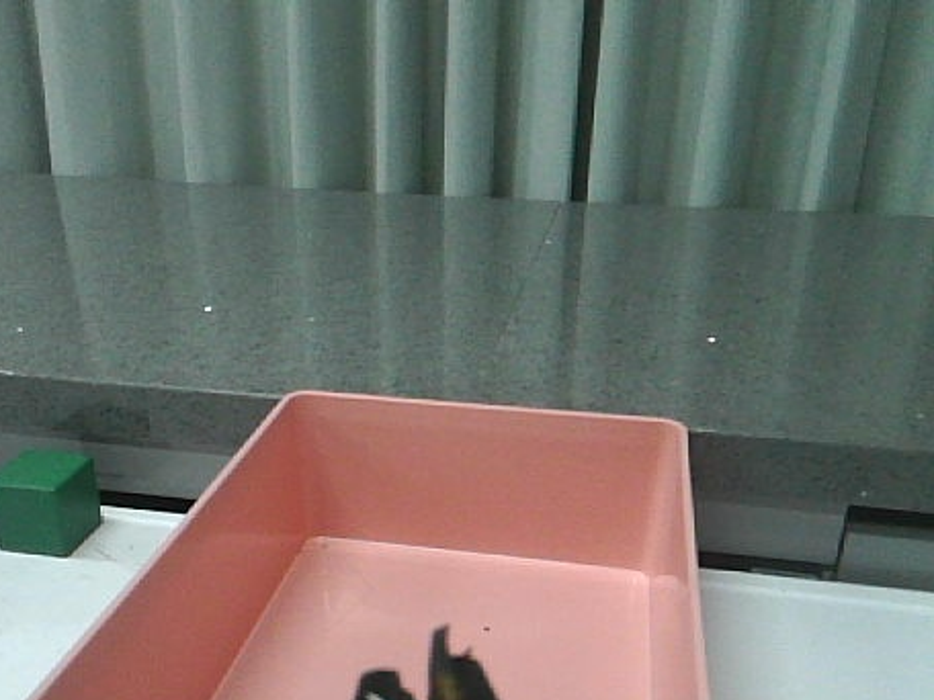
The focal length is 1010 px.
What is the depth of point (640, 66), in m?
1.10
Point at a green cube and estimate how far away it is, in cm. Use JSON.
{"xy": [46, 506], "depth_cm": 62.5}
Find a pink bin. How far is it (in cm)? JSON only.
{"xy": [367, 522], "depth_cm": 63.8}
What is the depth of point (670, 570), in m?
0.50
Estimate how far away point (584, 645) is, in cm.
55.1
